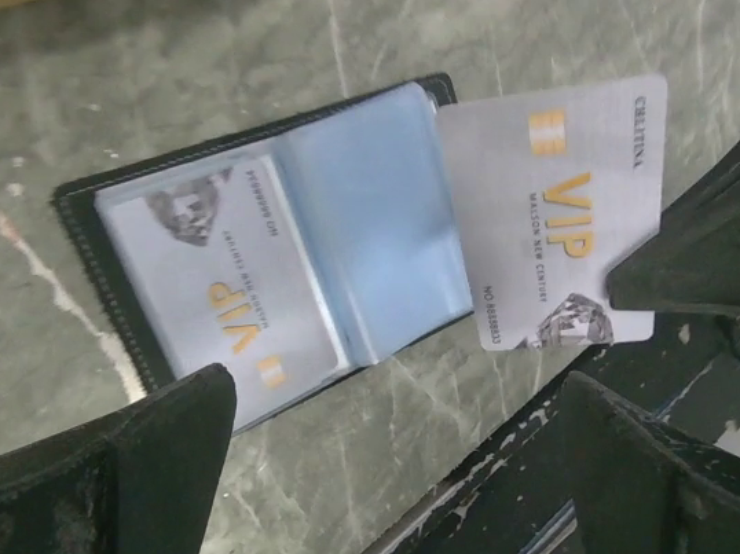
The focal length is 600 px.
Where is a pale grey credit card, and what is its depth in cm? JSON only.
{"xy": [552, 153], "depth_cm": 14.8}
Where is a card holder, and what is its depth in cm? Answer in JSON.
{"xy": [354, 153], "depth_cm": 22.7}
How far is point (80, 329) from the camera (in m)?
0.20
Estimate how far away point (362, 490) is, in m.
0.26
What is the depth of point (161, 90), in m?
0.20
